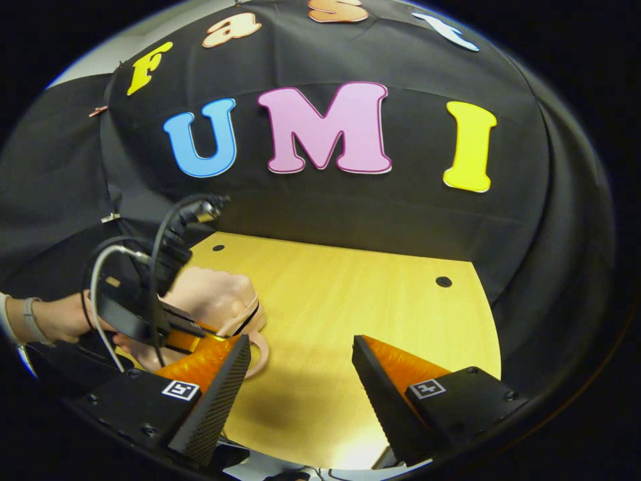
From where this photo was taken, how far away is pixel (166, 119)?
Answer: Around 55.4 centimeters.
From this vantage point, how far off is the table seen at (348, 300)?
Answer: Somewhere near 53.7 centimeters.
Can you see whether pixel (259, 373) or pixel (193, 156) is farther from the camera?
Answer: The more distant is pixel (193, 156).
camera to pixel (371, 282) distance pls
Answer: 59.6 centimeters or so.
How much distance lies between the table seen at (348, 300) and pixel (218, 357), point to point?
Answer: roughly 46.7 centimeters
the depth at pixel (117, 230)?
Answer: The depth is 69.5 centimeters.
